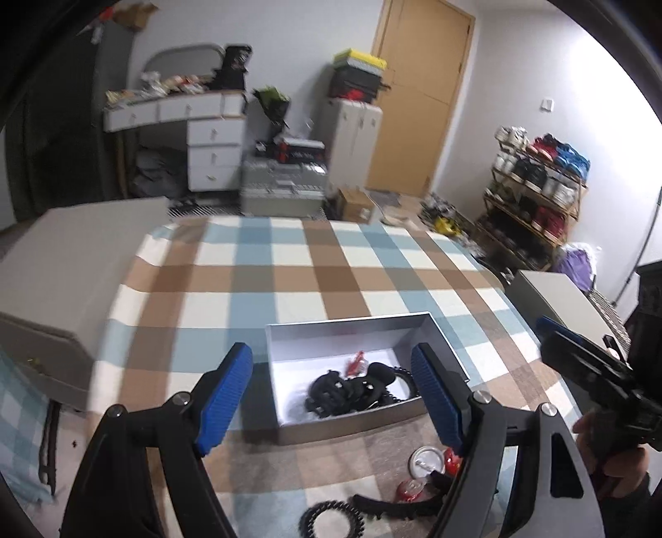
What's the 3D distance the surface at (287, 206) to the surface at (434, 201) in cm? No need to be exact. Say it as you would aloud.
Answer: One hundred thirty-four centimetres
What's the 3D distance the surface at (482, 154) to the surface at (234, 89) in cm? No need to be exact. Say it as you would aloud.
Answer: One hundred ninety-four centimetres
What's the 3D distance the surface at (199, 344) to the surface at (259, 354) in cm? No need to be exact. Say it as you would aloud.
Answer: Seven centimetres
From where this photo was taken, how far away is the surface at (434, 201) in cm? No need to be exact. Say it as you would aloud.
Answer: Two hundred centimetres
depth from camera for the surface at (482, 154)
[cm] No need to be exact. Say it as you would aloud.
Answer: One hundred sixty-seven centimetres
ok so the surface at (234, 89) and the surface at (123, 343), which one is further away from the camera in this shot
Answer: The surface at (234, 89)
